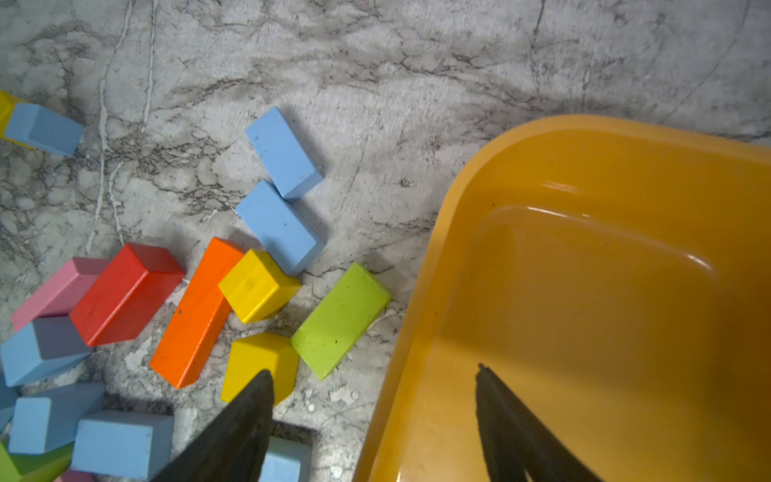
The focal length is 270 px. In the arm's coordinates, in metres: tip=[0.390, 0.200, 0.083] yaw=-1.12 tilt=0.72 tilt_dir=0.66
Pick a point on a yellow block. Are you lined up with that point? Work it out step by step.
Yellow block: at (259, 359)
Where the gripper would land, going straight down: (378, 385)
Gap right in the picture ~ -0.074 m
Gap up in the picture ~ -0.001 m
Picture right, in the arm's axes = (cos(yaw), sin(yaw)) = (cos(-1.12), sin(-1.12)) = (0.436, -0.900)
Picture up, in the arm's axes = (-sin(yaw), cos(yaw)) = (0.900, 0.436)
Move = gap right * picture right + gap up * picture up = -0.074 * (0.436, -0.900) + (-0.001) * (0.900, 0.436) = (-0.033, 0.066) m
Goal = tip + move = (0.390, 0.200) + (-0.033, 0.066) = (0.357, 0.266) m
Length of the move = sqrt((-0.033)**2 + 0.066**2) = 0.074 m
Lined up (within 0.02 m)? 0.074 >= 0.02, so no
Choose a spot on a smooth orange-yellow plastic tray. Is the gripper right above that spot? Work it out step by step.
Smooth orange-yellow plastic tray: at (584, 125)
Where the gripper would land, going straight down: (378, 385)
Gap right in the picture ~ 0.077 m
Gap up in the picture ~ 0.087 m
Picture right, in the arm's axes = (cos(yaw), sin(yaw)) = (cos(-1.12), sin(-1.12)) = (0.436, -0.900)
Picture up, in the arm's axes = (-sin(yaw), cos(yaw)) = (0.900, 0.436)
Move = gap right * picture right + gap up * picture up = 0.077 * (0.436, -0.900) + 0.087 * (0.900, 0.436) = (0.112, -0.031) m
Goal = tip + move = (0.390, 0.200) + (0.112, -0.031) = (0.502, 0.169) m
Length of the move = sqrt(0.112**2 + (-0.031)**2) = 0.116 m
Lined up (within 0.02 m)? 0.116 >= 0.02, so no
